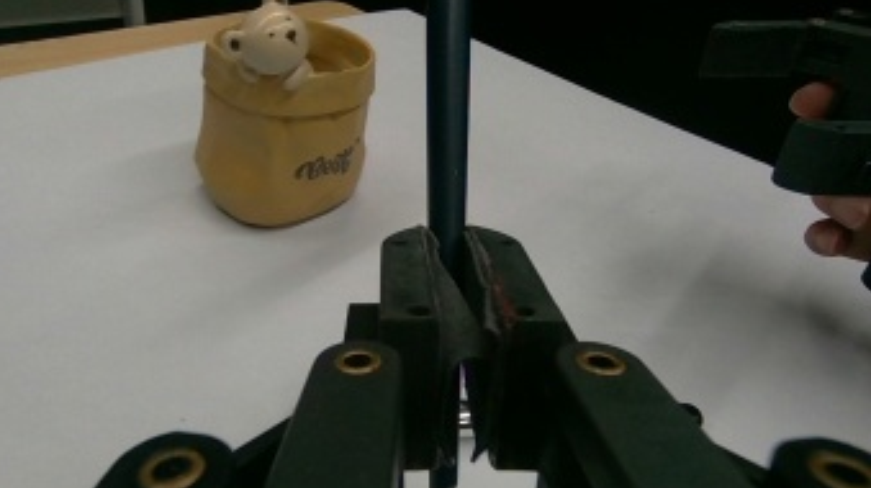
Which is closer to where the photo was taken from, the stick or the pot? The stick
Can you estimate how wide the pot actually is? 0.073 meters
